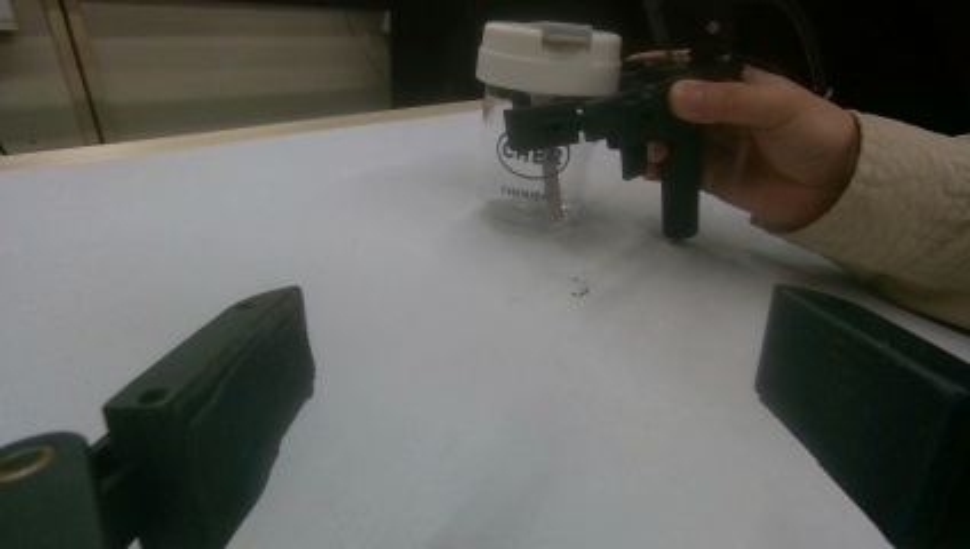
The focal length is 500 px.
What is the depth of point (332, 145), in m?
0.426
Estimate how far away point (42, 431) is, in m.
0.159
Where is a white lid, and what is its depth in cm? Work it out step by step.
Pixel: (541, 58)
Endpoints: (480, 54), (619, 63)
Size in the image = sqrt((619 - 480)^2 + (63 - 54)^2) = 139 px
Physical size: about 7.7 cm
Depth = focal length * physical size / size in the image = 500 * 7.7 / 139 = 27.7 cm
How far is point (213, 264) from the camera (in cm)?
25.3
